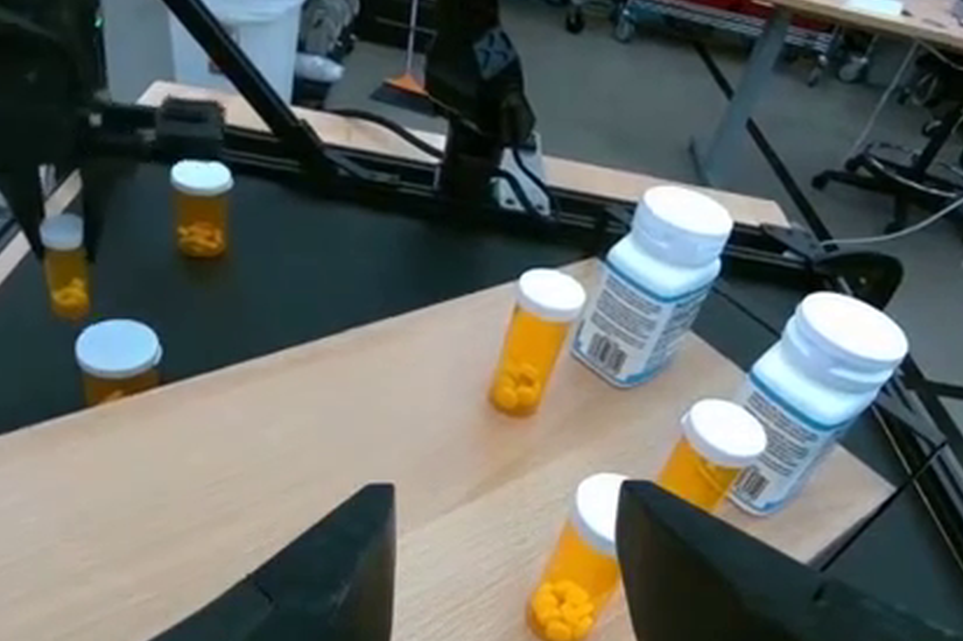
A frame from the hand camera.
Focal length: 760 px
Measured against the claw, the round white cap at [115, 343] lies left.
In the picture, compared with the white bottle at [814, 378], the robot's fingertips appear lower.
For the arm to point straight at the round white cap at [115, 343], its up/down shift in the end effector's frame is 3.0 inches down.
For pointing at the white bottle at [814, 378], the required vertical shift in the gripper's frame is down.
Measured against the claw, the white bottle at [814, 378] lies right.
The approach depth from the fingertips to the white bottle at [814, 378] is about 6.2 inches.
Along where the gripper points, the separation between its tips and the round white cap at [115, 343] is 12.3 inches.
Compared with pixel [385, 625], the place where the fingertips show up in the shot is higher.
